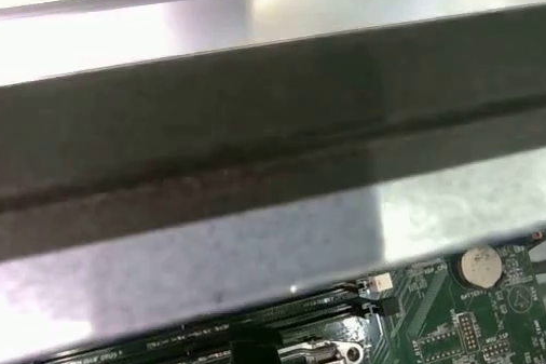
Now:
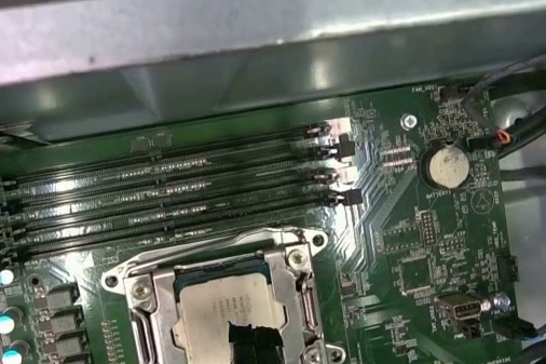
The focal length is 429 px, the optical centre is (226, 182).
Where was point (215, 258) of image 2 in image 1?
out of view
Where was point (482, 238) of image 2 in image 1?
[527, 339]
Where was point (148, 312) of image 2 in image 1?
out of view
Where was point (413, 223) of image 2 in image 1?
[452, 327]
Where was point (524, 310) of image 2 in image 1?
out of view
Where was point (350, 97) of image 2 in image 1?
hidden
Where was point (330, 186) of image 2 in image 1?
[362, 294]
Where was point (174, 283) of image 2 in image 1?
out of view
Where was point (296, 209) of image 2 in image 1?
[327, 320]
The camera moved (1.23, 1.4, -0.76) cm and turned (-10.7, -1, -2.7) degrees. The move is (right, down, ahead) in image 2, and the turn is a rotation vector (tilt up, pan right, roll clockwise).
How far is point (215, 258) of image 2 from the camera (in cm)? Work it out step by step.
Same point in image 1: out of view, so can't triangulate
Depth by eye ~ 19.2 cm
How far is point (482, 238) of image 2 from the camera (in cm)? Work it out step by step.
Same point in image 1: (527, 339)
Lens distortion: small
With the camera's turn undone = (527, 339) rotated by (10.7, 1, 2.7) degrees = (517, 268)
Disparity in x = 517 - 482 = 35 px
Pixels from centre = 517 - 226 = 291 px
Depth = (focal length * move right - pixels from centre * move ahead) / disparity = (429 * 1.23 - 291 * (-0.76)) / 35 = (527.67 - (-221.16)) / 35 = 748.83 / 35 = 21.4 cm
